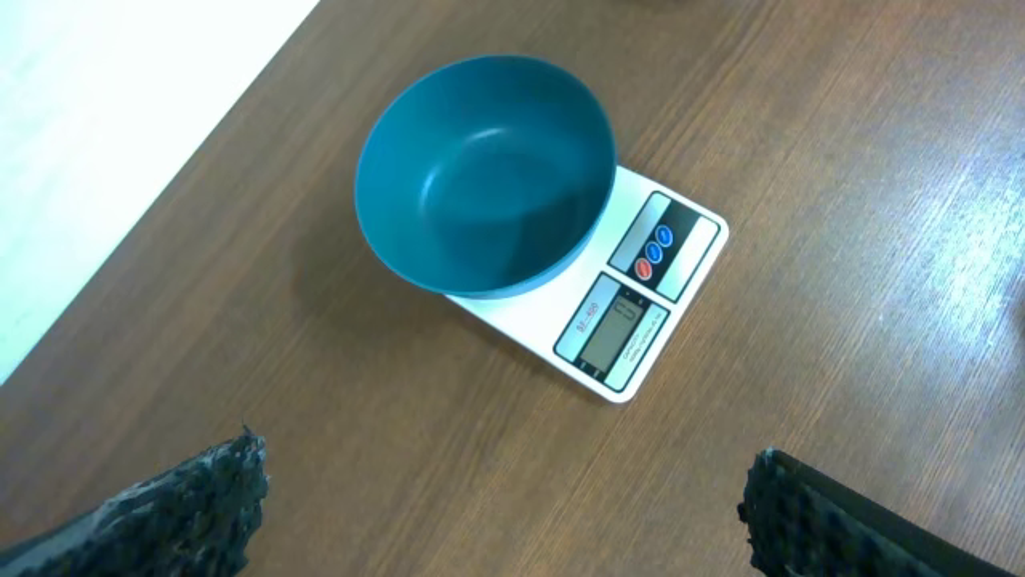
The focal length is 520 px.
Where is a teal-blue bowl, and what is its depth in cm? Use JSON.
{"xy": [486, 175], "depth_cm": 39.2}
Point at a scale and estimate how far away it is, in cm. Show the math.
Pixel: (596, 319)
Edge pixels: (536, 353), (648, 179)
Apparent span = sqrt((648 - 536)**2 + (353 - 179)**2) = 207 px
Actual span ~ 15.2 cm
Depth = focal length * actual span / apparent span = 520 * 15.2 / 207 = 38.2 cm
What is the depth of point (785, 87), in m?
0.410
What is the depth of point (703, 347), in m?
0.361
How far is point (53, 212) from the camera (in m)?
0.447
